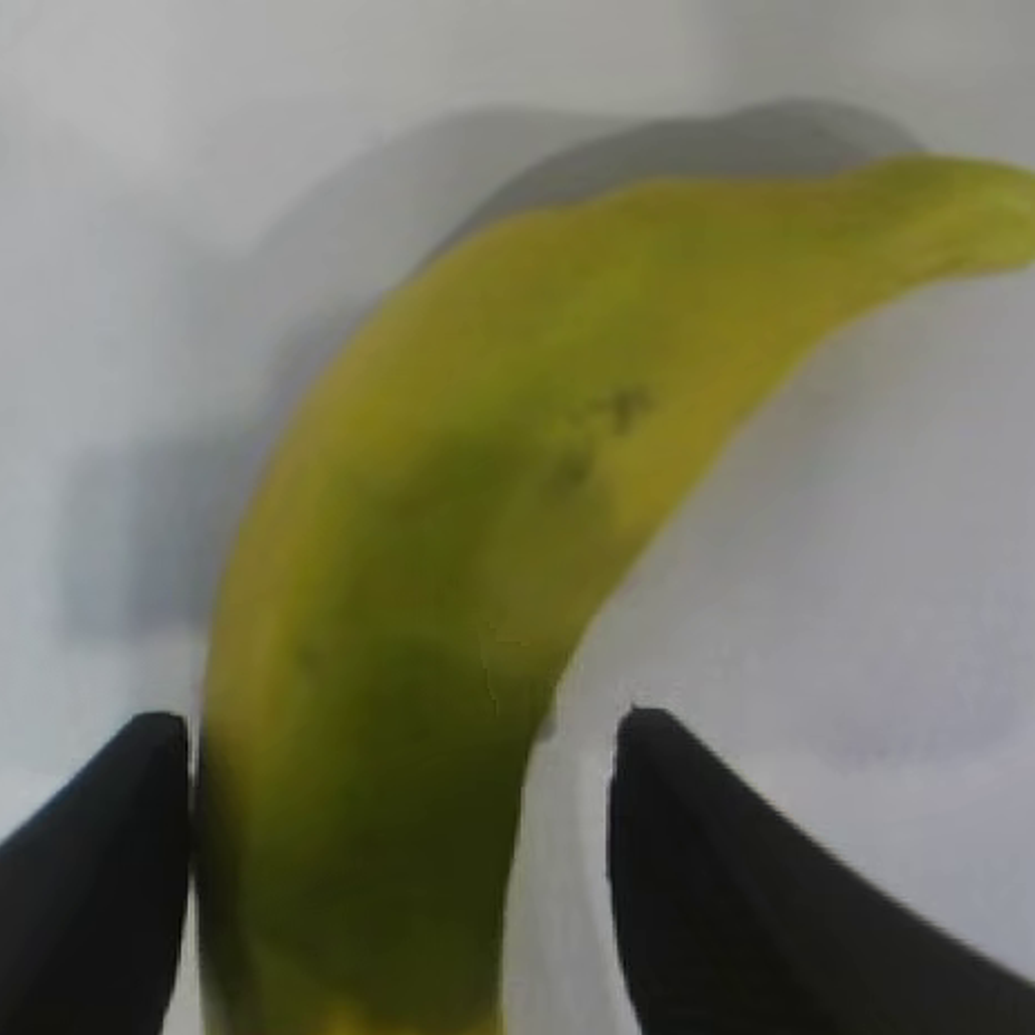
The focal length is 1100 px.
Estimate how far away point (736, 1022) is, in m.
0.08
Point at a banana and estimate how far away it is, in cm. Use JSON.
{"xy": [475, 475], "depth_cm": 9.3}
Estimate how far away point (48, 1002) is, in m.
0.07
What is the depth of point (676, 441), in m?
0.10
